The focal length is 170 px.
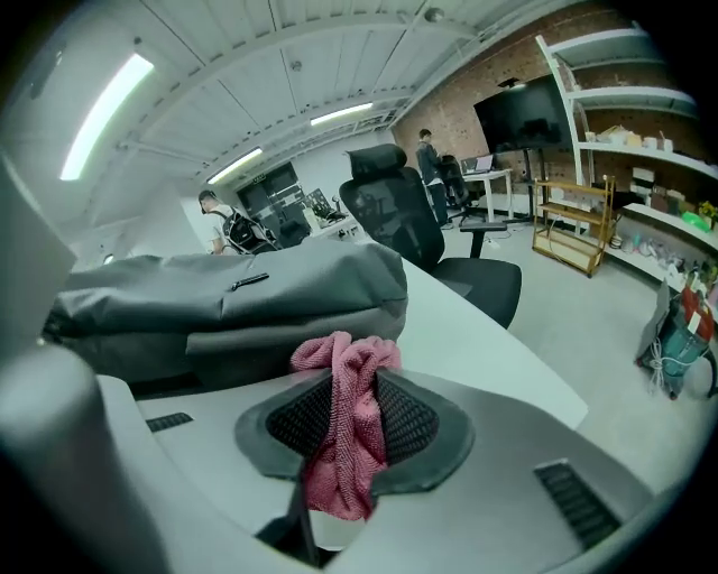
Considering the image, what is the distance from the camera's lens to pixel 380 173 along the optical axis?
2.337 ft

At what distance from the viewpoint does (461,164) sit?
2.423 metres

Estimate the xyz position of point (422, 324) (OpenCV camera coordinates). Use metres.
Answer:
(0.098, 0.060, 0.235)

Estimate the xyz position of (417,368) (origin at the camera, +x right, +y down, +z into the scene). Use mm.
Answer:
(73, 99, 181)

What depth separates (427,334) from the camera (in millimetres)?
217

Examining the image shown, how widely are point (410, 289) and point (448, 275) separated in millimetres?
620

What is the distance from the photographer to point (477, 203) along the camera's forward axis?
8.077 feet

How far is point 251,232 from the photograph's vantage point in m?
1.510

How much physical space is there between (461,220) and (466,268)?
7.651 ft

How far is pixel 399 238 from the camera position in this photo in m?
0.764

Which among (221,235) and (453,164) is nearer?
(221,235)

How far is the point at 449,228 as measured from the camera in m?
2.535

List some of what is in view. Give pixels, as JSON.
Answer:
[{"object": "backpack", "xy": [224, 298]}, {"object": "pink cloth", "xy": [344, 426]}]

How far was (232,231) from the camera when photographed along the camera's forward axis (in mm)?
1370

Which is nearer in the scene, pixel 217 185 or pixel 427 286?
pixel 427 286

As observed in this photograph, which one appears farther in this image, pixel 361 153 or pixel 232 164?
pixel 232 164

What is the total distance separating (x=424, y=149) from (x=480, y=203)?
1.413m

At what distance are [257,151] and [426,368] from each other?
3.780 meters
